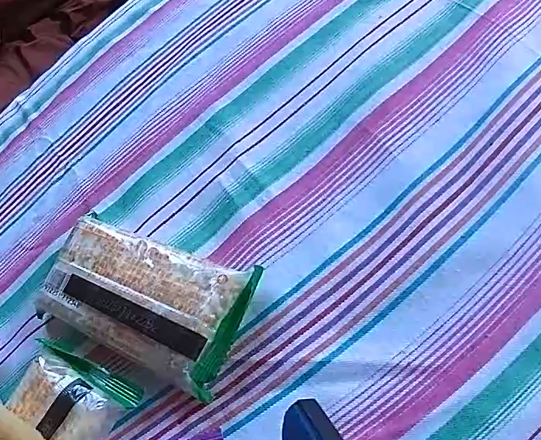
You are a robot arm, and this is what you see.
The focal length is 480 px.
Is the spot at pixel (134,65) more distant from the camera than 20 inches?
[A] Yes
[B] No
B
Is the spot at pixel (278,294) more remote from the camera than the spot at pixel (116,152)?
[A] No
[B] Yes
A
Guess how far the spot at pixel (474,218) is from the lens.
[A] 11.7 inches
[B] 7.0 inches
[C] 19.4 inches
B
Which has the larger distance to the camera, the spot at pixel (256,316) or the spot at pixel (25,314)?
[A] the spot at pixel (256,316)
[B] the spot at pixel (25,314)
B
